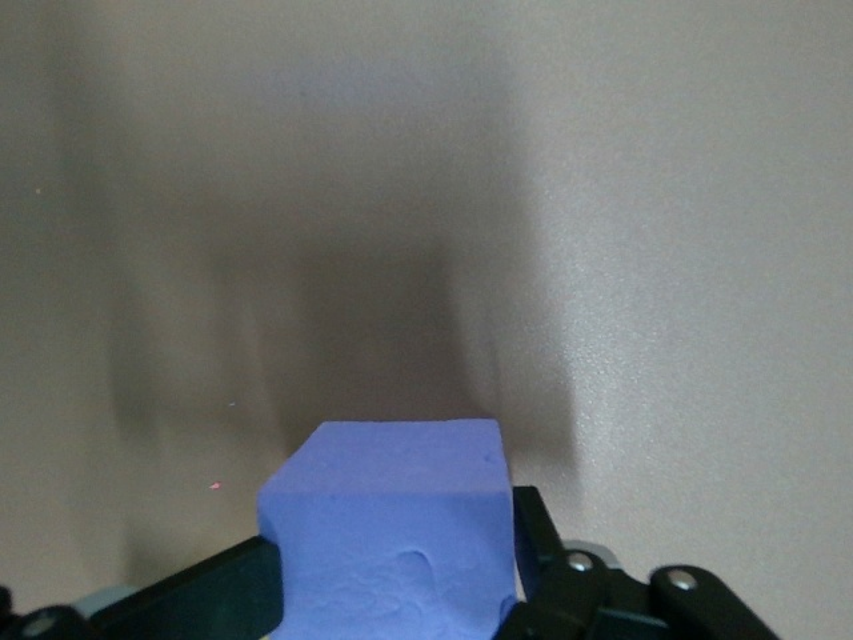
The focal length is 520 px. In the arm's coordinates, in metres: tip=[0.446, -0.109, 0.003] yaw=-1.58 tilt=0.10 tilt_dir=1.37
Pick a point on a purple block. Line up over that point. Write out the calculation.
Purple block: at (387, 516)
Where the gripper would land: (395, 509)
Error right in the image ~ 0.005 m
Error up in the image ~ 0.018 m
Image right, in the arm's axes = (cos(yaw), sin(yaw)) = (cos(-1.58), sin(-1.58)) = (-0.009, -1.000)
Image up, in the arm's axes = (-sin(yaw), cos(yaw)) = (1.000, -0.009)
Move = error right * image right + error up * image up = 0.005 * (-0.009, -1.000) + 0.018 * (1.000, -0.009) = (0.018, -0.005) m
Target = tip + move = (0.446, -0.109) + (0.018, -0.005) = (0.464, -0.114) m
Distance to move = sqrt(0.018**2 + (-0.005)**2) = 0.019 m
Lined up before the move (within 0.02 m)? 0.019 < 0.02, so yes
